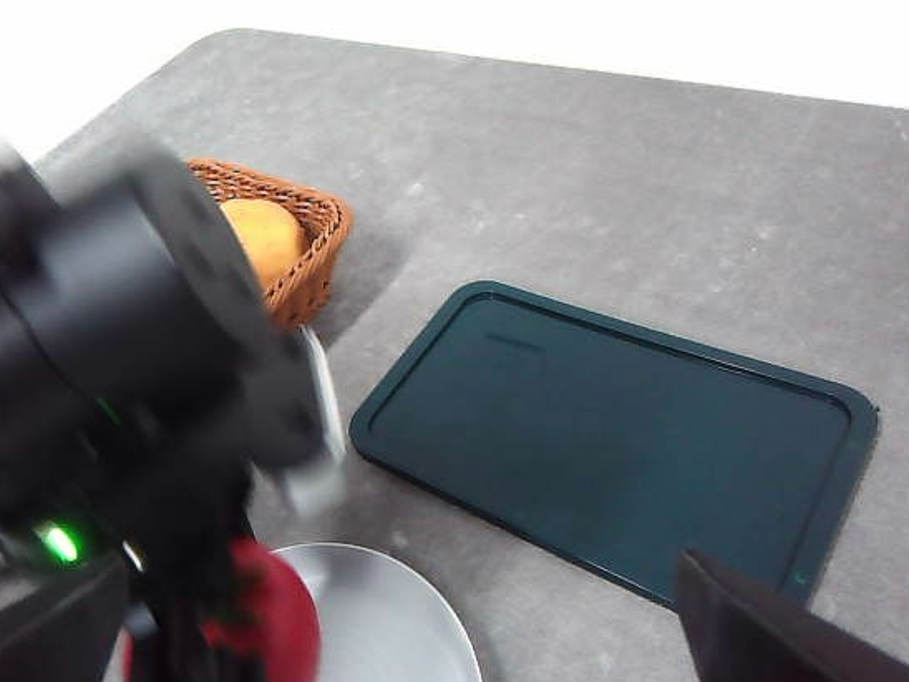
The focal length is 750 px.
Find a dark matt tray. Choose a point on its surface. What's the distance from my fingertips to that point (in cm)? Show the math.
Where the fingertips would meet: at (405, 575), depth: about 12.3 cm
Dark matt tray: at (609, 440), depth: about 42.6 cm
Forward = object depth - fingertip depth = 42.6 - 12.3 = 30.3 cm
Right of the fingertips: about 11.9 cm
Down from the fingertips: about -0.4 cm
Distance = sqrt(forward^2 + right^2 + down^2) = sqrt(30.3^2 + 11.9^2 + (-0.4)^2) = 32.6 cm
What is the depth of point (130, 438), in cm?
20.6
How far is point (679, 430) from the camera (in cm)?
42.1
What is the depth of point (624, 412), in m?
0.436
